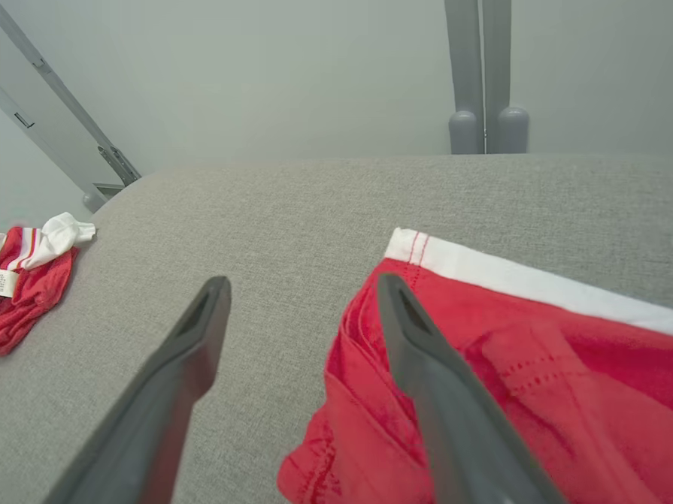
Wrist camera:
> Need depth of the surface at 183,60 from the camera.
70.4 centimetres
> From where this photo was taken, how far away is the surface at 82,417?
23.8 centimetres
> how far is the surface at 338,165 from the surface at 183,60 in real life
53.9 centimetres
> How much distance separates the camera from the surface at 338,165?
37.3 centimetres
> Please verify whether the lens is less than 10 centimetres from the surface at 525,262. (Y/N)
N
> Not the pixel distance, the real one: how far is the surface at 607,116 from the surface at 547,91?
8.1 centimetres
